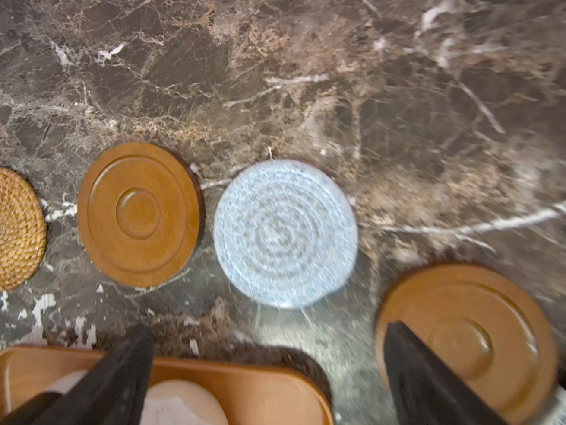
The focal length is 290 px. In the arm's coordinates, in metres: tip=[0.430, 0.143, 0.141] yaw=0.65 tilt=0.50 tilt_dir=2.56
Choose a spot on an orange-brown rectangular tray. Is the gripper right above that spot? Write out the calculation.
Orange-brown rectangular tray: at (270, 401)
Going straight down, the gripper lands at: (296, 247)
Offset right in the image ≈ -0.021 m
Offset up in the image ≈ -0.113 m
Image right, in the arm's axes = (cos(yaw), sin(yaw)) = (cos(0.65), sin(0.65)) = (0.796, 0.605)
Image up, in the arm's axes = (-sin(yaw), cos(yaw)) = (-0.605, 0.796)
Move = offset right × image right + offset up × image up = -0.021 × (0.796, 0.605) + (-0.113) × (-0.605, 0.796) = (0.052, -0.103) m
New position = tip + move = (0.430, 0.143) + (0.052, -0.103) = (0.482, 0.040) m
Length of the move = √(0.052² + (-0.103)²) = 0.115 m
Lined up (within 0.02 m)? 0.115 ≥ 0.02, so no
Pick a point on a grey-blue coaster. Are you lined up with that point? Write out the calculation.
Grey-blue coaster: at (284, 218)
Going straight down, the gripper lands at: (296, 247)
Offset right in the image ≈ -0.009 m
Offset up in the image ≈ 0.019 m
Image right, in the arm's axes = (cos(yaw), sin(yaw)) = (cos(0.65), sin(0.65)) = (0.796, 0.605)
Image up, in the arm's axes = (-sin(yaw), cos(yaw)) = (-0.605, 0.796)
Move = offset right × image right + offset up × image up = -0.009 × (0.796, 0.605) + 0.019 × (-0.605, 0.796) = (-0.019, 0.010) m
New position = tip + move = (0.430, 0.143) + (-0.019, 0.010) = (0.411, 0.153) m
Length of the move = √((-0.019)² + 0.010²) = 0.021 m
Lined up (within 0.02 m)? 0.021 ≥ 0.02, so no
